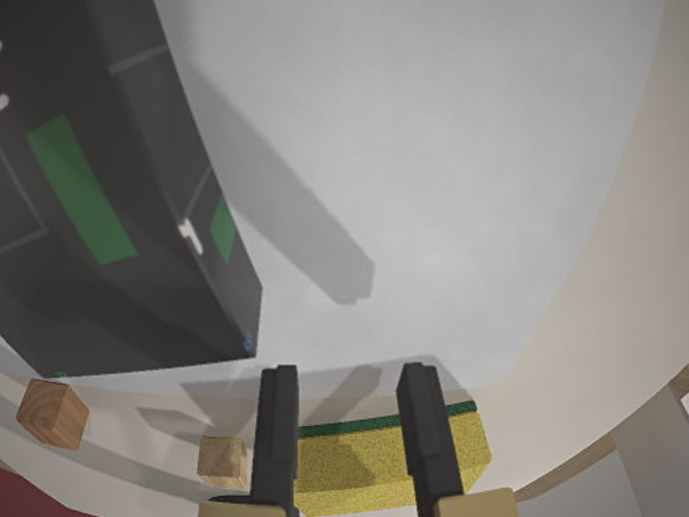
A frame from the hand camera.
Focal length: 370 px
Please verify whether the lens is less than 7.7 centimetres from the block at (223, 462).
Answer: No
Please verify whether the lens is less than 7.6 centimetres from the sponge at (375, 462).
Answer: No
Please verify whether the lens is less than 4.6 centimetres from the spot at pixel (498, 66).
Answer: No
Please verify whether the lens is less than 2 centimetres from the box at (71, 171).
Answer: No
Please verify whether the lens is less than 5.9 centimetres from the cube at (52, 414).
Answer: No
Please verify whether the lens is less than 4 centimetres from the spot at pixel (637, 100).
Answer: No
